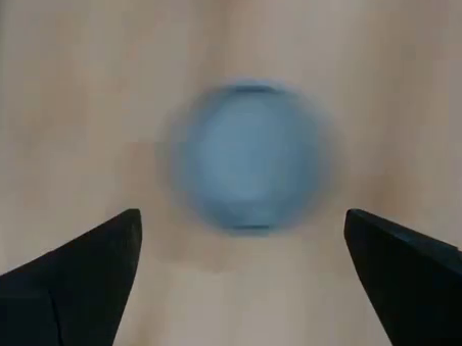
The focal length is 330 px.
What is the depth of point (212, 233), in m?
0.220
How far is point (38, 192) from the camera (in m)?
0.252
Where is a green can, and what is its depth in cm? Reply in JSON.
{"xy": [248, 154], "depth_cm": 21.5}
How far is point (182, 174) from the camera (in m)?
0.226
